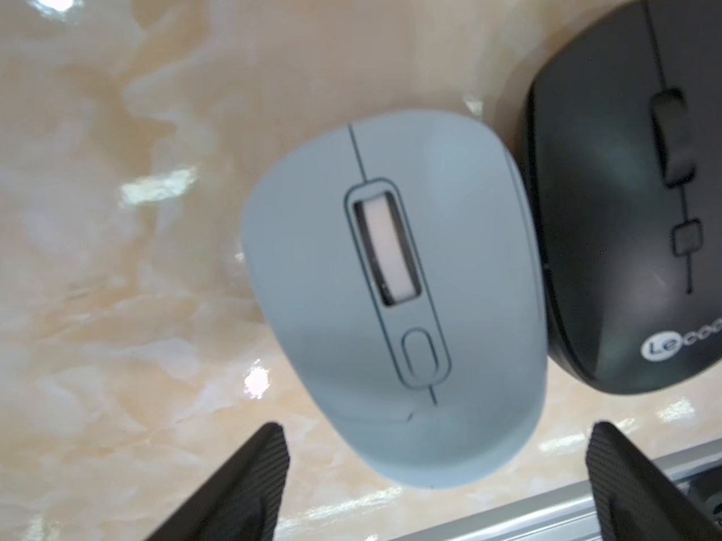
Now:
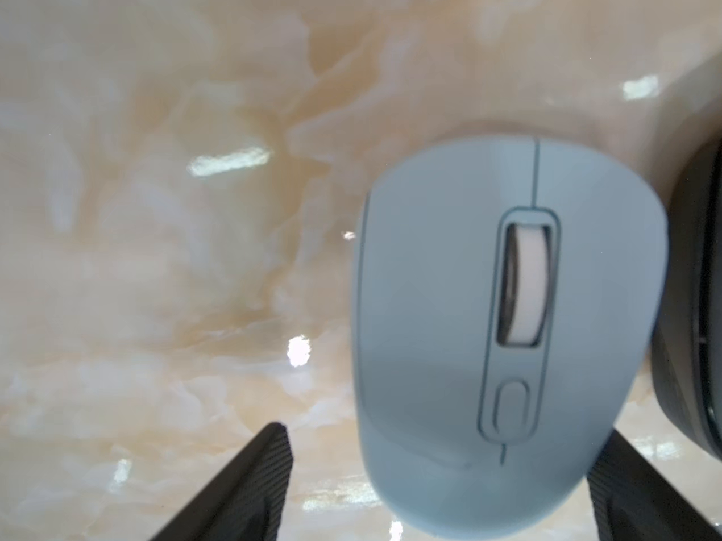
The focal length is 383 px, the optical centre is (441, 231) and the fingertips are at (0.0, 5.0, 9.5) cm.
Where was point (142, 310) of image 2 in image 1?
out of view
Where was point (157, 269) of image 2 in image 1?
[0, 251]
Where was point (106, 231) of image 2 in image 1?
out of view
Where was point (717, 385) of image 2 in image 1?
[563, 308]
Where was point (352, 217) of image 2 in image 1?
[208, 180]
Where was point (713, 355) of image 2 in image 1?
[555, 280]
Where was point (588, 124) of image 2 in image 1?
[425, 79]
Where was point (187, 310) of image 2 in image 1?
[42, 294]
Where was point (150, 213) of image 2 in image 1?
out of view
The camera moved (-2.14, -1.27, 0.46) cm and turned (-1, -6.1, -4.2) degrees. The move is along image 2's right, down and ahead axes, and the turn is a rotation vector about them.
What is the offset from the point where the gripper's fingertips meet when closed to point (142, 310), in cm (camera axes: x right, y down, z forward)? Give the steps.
Same point in image 1: out of view, so can't triangulate
Depth by eye: about 9.5 cm
Right of the camera = (x - centre x) * depth / focal length = (142 - 441) * 9.5 / 383 = -7.4 cm
Down from the camera = (y - centre y) * depth / focal length = (310 - 231) * 9.5 / 383 = 2.0 cm
From the fingertips = (right, down, depth) - fingertips = (-7.4, 2.0, 9.5) - (0.0, 5.0, 9.5) = (-7.4, -3.0, 0.0) cm
Between the fingers? no
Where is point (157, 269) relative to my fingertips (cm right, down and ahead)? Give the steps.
Same point in image 1: (0, 251)
Lens distortion: small
Corrected for the turn = (0, 251) rotated by (1, 6.1, 4.2) degrees = (85, 215)
Shift in x = 85 - 157 = -72 px
Pixels from centre = 85 - 441 = -356 px
Depth = (focal length * move right - pixels from centre * move ahead) / shift = (383 * (-2.14) - (-356) * 0.46) / (-72) = (-819.62 - (-163.76)) / (-72) = -655.86 / (-72) = 9.1 cm
Right of the camera = (x - centre x) * depth / focal length = (157 - 441) * 9.1 / 383 = -6.7 cm
Down from the camera = (y - centre y) * depth / focal length = (269 - 231) * 9.1 / 383 = 0.9 cm
From the fingertips = (right, down, depth) - fingertips = (-6.7, 0.9, 9.1) - (0.0, 5.0, 9.5) = (-6.7, -4.1, -0.4) cm
Between the fingers? no
